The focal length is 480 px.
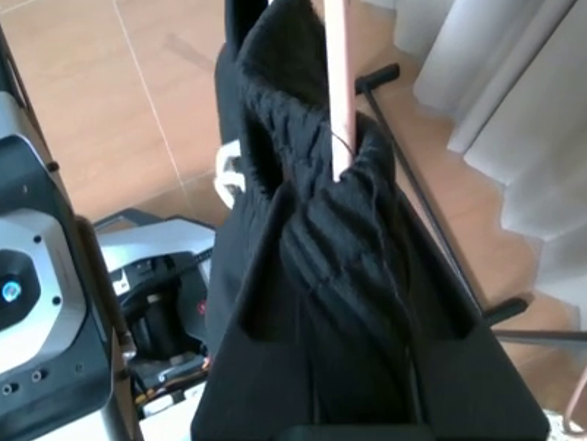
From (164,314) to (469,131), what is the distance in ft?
2.915

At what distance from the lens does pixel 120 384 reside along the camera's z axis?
1.358 ft

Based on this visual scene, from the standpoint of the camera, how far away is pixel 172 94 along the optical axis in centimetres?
138.3

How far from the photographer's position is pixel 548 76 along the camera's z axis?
0.876 meters

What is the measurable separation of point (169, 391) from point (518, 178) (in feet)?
3.376

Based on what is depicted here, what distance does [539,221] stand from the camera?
1.188 metres

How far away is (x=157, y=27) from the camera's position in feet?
4.725

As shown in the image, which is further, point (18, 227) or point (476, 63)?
point (476, 63)

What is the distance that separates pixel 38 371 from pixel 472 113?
1080 mm

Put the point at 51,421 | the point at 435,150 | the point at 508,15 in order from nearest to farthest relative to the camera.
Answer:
the point at 51,421 → the point at 508,15 → the point at 435,150

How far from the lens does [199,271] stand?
1.033 meters

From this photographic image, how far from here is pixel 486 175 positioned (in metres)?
1.337

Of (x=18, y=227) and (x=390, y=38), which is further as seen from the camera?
(x=390, y=38)

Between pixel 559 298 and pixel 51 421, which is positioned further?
pixel 559 298

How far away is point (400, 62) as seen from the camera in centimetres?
145.8

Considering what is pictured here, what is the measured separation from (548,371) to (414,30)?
102.1cm

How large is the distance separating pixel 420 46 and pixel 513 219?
58.7cm

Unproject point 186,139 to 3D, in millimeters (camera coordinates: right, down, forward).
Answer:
(-309, -232, 1348)

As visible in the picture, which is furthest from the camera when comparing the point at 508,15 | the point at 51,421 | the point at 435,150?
the point at 435,150

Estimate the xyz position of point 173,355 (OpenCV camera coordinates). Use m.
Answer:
(-0.263, 0.293, 1.028)

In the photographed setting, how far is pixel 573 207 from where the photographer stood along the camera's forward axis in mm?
1044

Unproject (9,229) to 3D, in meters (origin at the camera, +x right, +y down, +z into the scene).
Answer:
(-0.258, 0.008, 0.425)

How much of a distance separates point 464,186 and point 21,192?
1164 mm
